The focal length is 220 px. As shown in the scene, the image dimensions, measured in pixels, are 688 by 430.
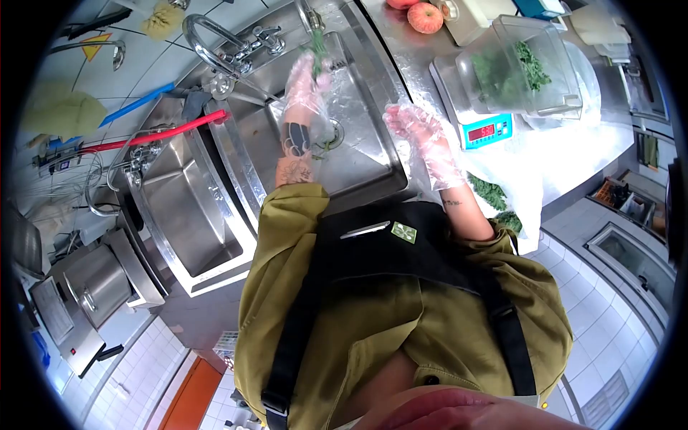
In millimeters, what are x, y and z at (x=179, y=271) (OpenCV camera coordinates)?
(-663, 218, 673)

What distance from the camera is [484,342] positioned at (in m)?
0.151

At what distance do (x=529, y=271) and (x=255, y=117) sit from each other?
80.7 cm

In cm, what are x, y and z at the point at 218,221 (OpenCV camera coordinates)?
(-59.5, 2.6, 90.4)

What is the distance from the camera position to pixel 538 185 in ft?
1.380

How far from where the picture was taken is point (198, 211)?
89.3 centimetres

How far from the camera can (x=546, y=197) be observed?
1.576ft

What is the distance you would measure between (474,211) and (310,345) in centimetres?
29.5

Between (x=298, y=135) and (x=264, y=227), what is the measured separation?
0.165 m

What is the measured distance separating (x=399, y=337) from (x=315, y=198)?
279mm

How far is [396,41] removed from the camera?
0.381 metres

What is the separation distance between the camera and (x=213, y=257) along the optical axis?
82.7 cm

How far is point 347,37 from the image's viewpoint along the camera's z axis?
41.7cm

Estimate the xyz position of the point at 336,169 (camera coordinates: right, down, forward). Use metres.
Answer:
(-0.039, -0.175, 0.820)

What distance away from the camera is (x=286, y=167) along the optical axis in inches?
13.85

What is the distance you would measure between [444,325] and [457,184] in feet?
0.643

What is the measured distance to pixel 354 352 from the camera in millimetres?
141
